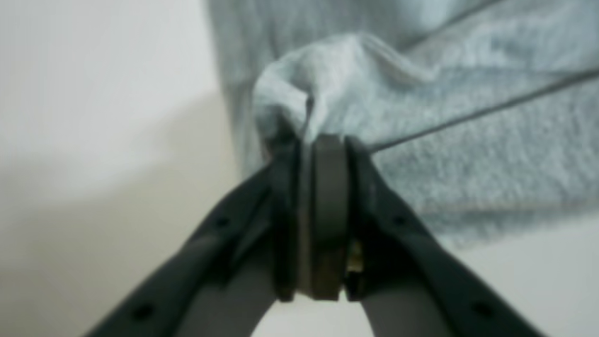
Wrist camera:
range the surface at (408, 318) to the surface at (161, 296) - 5cm
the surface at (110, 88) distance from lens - 22cm
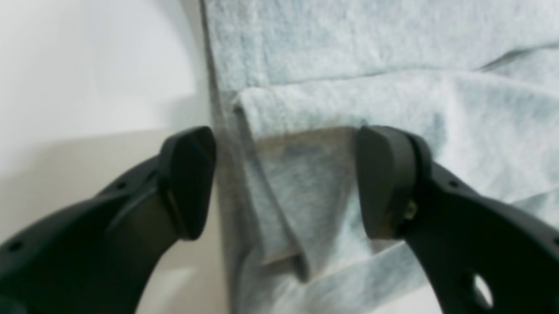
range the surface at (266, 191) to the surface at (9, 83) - 10cm
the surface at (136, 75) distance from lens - 11cm
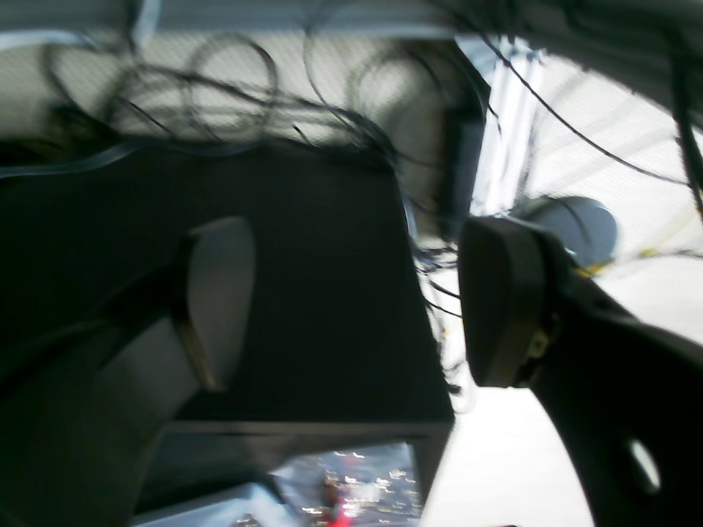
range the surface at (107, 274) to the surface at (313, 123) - 38cm
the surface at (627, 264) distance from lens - 80cm
